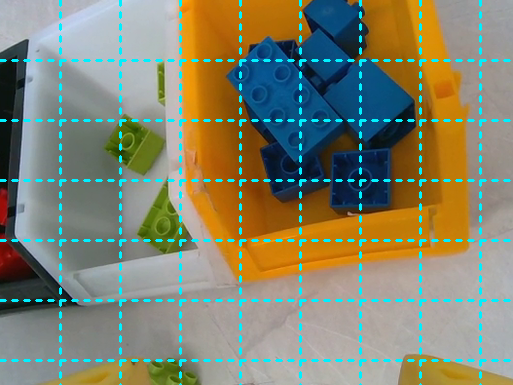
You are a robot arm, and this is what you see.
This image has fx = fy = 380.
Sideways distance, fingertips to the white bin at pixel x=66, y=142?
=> left 0.142 meters
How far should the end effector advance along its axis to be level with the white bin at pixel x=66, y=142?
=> 0.196 meters
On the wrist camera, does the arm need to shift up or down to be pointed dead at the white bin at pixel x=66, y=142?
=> up
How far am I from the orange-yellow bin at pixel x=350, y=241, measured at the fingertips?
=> 0.109 meters
